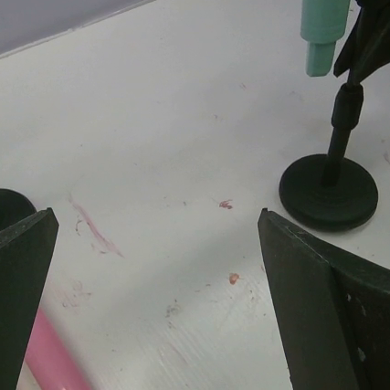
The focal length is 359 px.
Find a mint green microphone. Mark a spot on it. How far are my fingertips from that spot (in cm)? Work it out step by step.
Where the fingertips would meet: pixel (156, 220), depth ≈ 14.9 cm
Mint green microphone: pixel (326, 6), depth ≈ 25.0 cm
Forward = object depth - fingertip depth = 25.0 - 14.9 = 10.1 cm
Right of the fingertips ≈ 11.5 cm
Down from the fingertips ≈ -13.7 cm
Straight-line distance = √(forward² + right² + down²) = √(10.1² + 11.5² + (-13.7)²) = 20.5 cm
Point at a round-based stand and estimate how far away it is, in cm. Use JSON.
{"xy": [328, 191], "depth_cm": 42.5}
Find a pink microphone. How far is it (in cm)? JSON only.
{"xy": [55, 362], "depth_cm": 30.8}
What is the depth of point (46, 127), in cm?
52.3
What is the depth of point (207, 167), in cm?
47.0
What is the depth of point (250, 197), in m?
0.44
